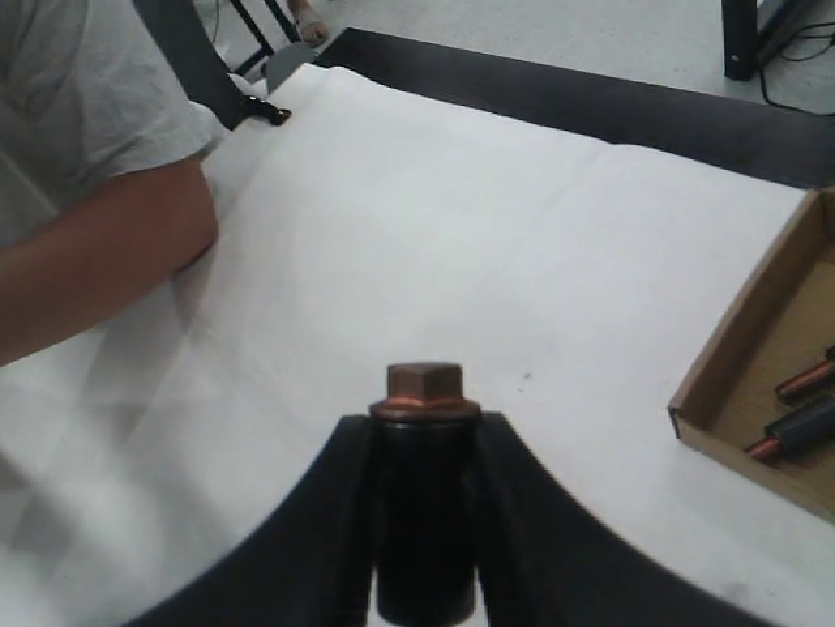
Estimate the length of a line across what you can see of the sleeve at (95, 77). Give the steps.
Real span ~ 11.9 cm
Edges: (24, 119), (154, 44)
Span in pixels = sqrt((154 - 24)**2 + (119 - 44)**2) = 150 px
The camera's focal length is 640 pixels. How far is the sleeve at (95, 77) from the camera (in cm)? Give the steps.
Depth = focal length * real span / span in pixels = 640 * 11.9 / 150 = 50.8 cm
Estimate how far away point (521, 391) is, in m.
0.387
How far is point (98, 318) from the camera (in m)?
0.492
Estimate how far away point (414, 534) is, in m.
0.103
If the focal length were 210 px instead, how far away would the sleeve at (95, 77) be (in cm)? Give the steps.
Depth = focal length * real span / span in pixels = 210 * 11.9 / 150 = 16.7 cm
